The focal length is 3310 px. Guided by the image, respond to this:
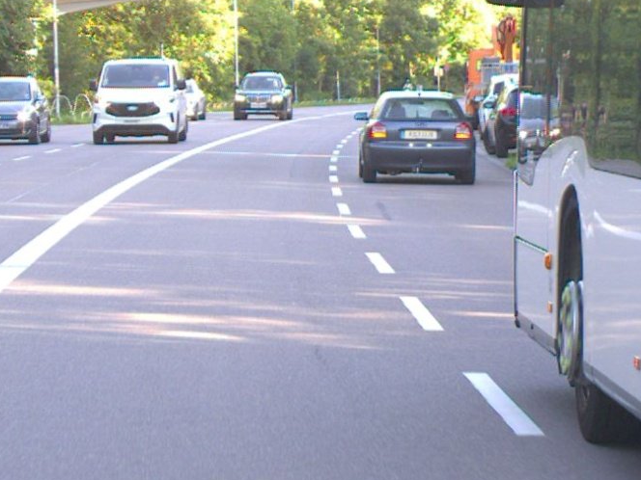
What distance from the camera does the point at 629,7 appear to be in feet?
43.3

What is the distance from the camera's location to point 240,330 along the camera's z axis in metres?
20.1

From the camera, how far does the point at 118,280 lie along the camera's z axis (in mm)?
24422

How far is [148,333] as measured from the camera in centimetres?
1962

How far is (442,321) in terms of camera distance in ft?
69.2

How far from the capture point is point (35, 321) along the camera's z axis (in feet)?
66.6

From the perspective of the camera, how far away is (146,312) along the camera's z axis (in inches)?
837

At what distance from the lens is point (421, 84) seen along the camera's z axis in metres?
49.0
